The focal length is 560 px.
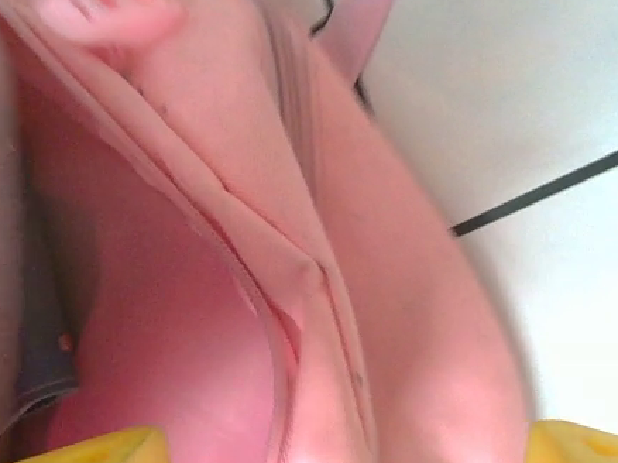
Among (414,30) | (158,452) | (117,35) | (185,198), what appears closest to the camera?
(158,452)

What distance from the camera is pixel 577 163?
15.8 centimetres

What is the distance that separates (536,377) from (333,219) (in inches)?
3.22

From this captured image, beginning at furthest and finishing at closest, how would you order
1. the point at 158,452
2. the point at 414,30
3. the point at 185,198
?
the point at 414,30 → the point at 185,198 → the point at 158,452

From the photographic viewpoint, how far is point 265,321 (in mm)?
140

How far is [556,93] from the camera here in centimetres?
16.4

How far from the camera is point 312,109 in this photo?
20.0 centimetres

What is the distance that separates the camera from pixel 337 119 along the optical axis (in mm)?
198

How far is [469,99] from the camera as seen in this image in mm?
182

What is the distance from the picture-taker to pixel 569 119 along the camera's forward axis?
161 millimetres

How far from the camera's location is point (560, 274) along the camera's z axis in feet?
0.519

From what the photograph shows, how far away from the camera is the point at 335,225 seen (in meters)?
0.191

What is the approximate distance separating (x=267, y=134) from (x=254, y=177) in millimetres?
15

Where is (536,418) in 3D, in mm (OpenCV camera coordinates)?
(67, 55, 158)

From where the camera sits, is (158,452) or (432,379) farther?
(432,379)

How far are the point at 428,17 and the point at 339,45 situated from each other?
0.125ft

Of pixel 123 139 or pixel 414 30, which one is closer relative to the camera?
pixel 123 139

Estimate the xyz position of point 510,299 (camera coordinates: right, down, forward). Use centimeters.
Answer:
(6.1, 2.1, 16.7)

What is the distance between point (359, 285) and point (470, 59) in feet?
0.273

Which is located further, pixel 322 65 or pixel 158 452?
pixel 322 65

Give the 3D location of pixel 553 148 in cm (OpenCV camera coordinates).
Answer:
(7.3, -2.5, 16.3)

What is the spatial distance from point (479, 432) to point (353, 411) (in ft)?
0.166
